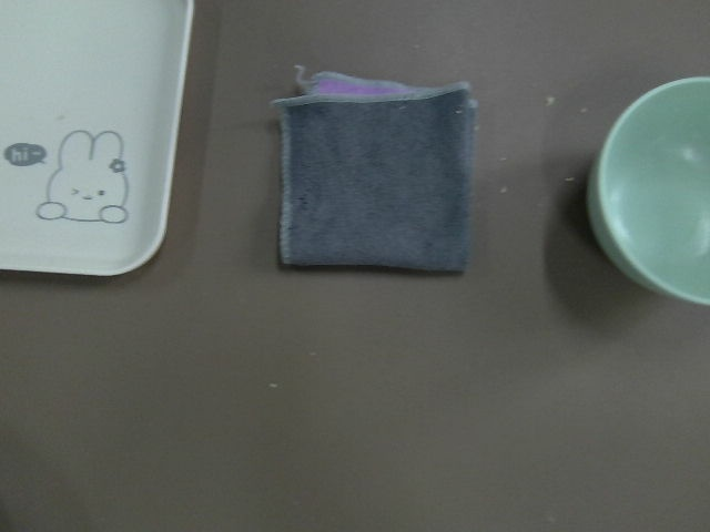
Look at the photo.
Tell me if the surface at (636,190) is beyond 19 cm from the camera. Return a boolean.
true
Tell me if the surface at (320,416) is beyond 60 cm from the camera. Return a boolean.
false
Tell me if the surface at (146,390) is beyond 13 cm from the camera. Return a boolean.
true
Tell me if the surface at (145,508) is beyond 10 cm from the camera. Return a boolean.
true
